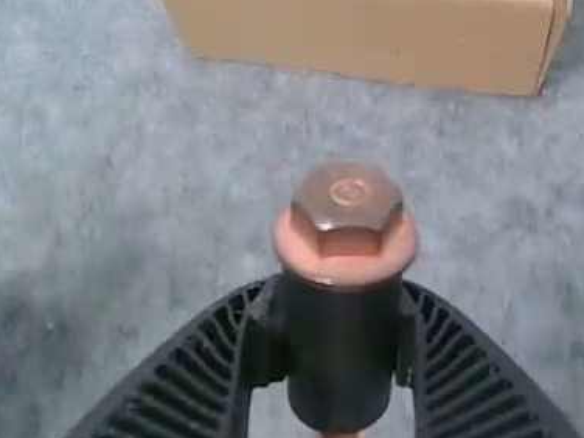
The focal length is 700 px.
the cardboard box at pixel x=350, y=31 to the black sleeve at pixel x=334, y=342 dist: 23.1 centimetres
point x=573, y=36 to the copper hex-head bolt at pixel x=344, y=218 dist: 29.6 centimetres
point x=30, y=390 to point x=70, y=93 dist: 14.7 centimetres
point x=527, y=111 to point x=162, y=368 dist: 27.4 centimetres
